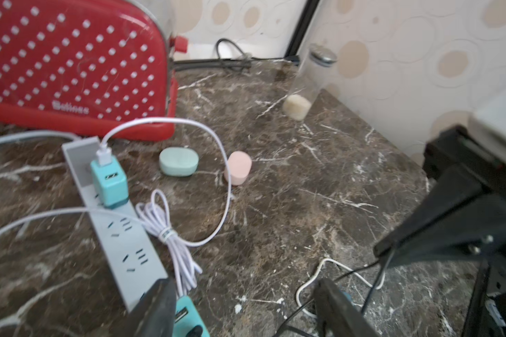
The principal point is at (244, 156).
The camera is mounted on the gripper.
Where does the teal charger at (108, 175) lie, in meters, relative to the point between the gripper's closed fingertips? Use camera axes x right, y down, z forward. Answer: -0.145, -0.033, 0.155
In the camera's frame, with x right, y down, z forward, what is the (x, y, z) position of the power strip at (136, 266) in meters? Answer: -0.111, 0.105, 0.242
